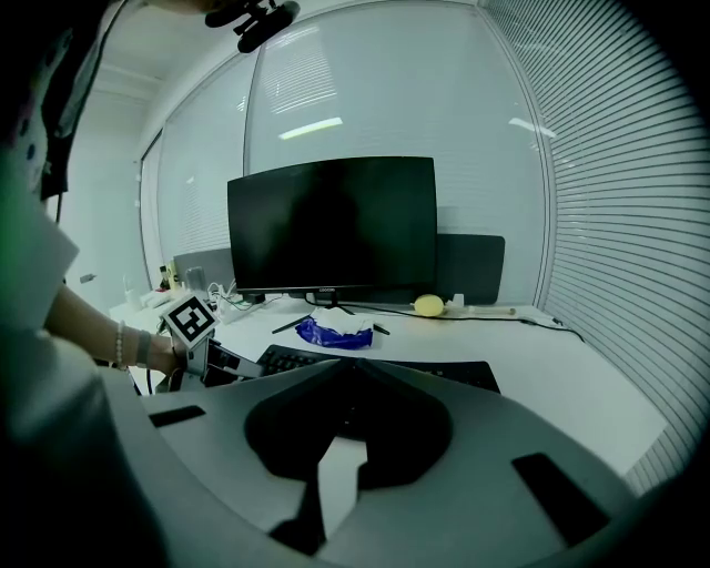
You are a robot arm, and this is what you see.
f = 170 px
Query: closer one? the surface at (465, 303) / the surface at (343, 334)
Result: the surface at (343, 334)
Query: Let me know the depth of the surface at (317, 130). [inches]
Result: ~20.8 in
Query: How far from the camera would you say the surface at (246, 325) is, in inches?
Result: ~19.4 in
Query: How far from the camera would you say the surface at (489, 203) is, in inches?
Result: ~18.1 in
